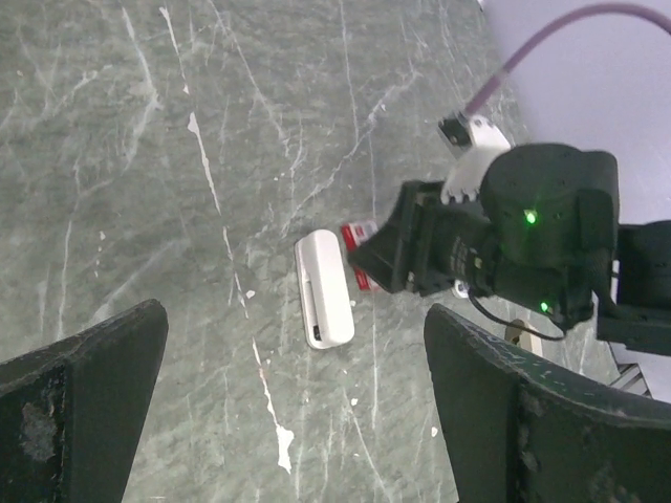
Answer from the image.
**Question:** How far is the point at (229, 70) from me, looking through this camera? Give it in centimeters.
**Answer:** 45.2

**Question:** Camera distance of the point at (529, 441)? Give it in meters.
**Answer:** 0.078

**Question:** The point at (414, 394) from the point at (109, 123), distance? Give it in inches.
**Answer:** 15.2

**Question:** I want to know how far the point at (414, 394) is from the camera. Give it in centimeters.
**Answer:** 47.2

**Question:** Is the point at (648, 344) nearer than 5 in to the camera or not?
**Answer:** no

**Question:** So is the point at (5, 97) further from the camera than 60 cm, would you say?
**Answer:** no

